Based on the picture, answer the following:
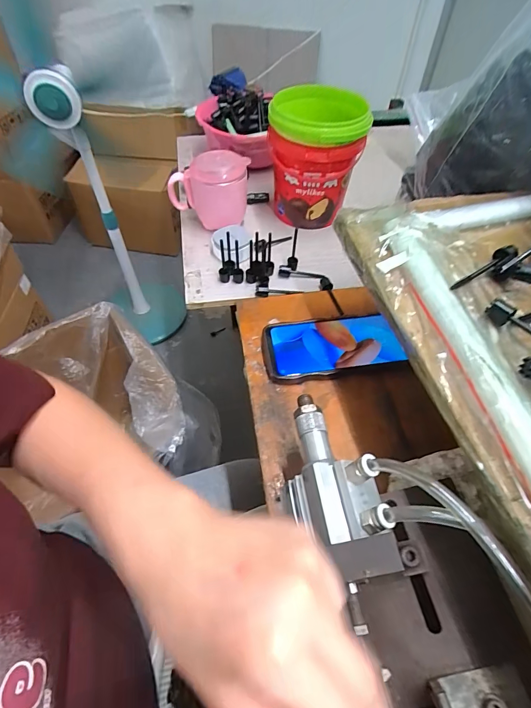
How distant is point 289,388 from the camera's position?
1.308 feet

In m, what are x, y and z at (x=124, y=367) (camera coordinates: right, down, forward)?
(-0.365, 0.036, 0.951)

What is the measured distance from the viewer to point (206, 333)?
4.495ft

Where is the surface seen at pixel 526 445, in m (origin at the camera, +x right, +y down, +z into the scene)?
(0.142, 0.050, 0.201)

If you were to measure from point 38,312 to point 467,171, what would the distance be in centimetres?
123.5

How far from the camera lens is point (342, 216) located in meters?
0.364

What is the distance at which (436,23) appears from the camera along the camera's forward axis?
1396 mm

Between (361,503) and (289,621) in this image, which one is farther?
(361,503)

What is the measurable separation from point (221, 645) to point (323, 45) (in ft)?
6.015

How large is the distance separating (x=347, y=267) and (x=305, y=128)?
0.615ft

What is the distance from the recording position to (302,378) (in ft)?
1.313

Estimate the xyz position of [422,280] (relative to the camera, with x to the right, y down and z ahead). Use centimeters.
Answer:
(12.3, -5.8, 29.0)

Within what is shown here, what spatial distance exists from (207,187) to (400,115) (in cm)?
66.2

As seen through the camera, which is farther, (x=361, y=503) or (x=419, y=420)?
(x=419, y=420)

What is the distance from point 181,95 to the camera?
4.368ft

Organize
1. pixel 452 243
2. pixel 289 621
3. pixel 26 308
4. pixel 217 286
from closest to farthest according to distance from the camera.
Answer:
pixel 289 621
pixel 452 243
pixel 217 286
pixel 26 308

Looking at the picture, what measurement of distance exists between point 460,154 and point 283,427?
356 millimetres

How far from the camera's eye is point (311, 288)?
498 millimetres

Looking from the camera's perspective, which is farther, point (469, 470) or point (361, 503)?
point (469, 470)

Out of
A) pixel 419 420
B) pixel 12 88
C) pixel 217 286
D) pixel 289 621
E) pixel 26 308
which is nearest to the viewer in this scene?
pixel 289 621

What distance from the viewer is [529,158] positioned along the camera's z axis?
37.2cm

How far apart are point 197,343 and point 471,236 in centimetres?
110.7

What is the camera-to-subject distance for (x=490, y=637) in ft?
0.749
